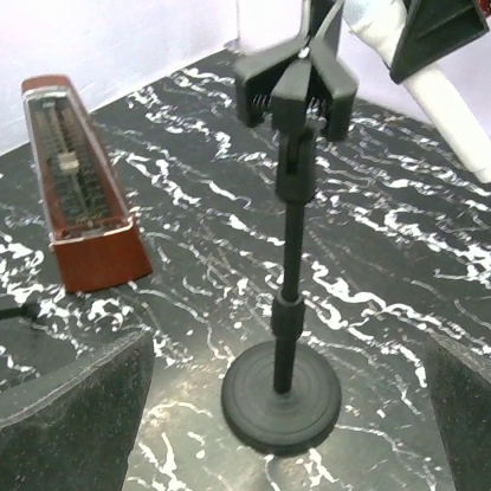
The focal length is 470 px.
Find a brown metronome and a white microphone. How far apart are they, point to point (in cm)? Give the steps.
Brown metronome: at (96, 243), depth ≈ 46.1 cm
White microphone: at (375, 20), depth ≈ 37.0 cm
Difference across the image ≈ 31.3 cm
Depth difference = 46.1 - 37.0 = 9.1 cm
Straight-line distance = sqrt(difference across the image^2 + depth difference^2) = sqrt(31.3^2 + 9.1^2) = 32.6 cm
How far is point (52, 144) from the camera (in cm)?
39.8
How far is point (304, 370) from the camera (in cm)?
42.9
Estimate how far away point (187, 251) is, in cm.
54.0
